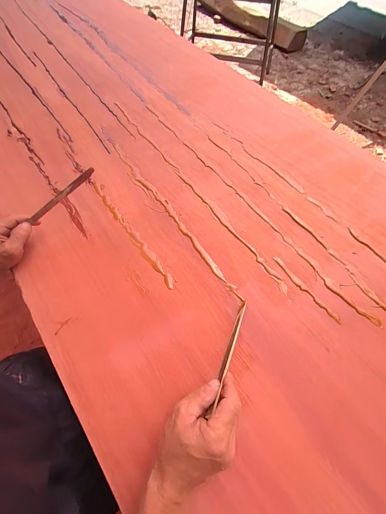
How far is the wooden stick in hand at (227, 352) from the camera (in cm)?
32.0
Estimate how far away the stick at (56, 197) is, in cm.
40.6
